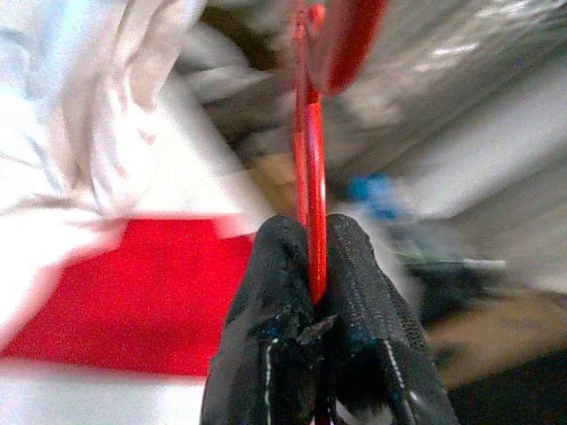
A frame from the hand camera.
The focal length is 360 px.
Query: What's the range from the camera to the surface at (120, 302)? Reply in plain English.
Result: 12.6 inches.
Query: Depth reading at the surface at (304, 256)? Reply in plain English.
Result: Its depth is about 2.9 inches.
Query: Between the surface at (236, 316) and the surface at (99, 369), which is nearer the lens? Reply in plain English.
Result: The closer one is the surface at (236, 316).
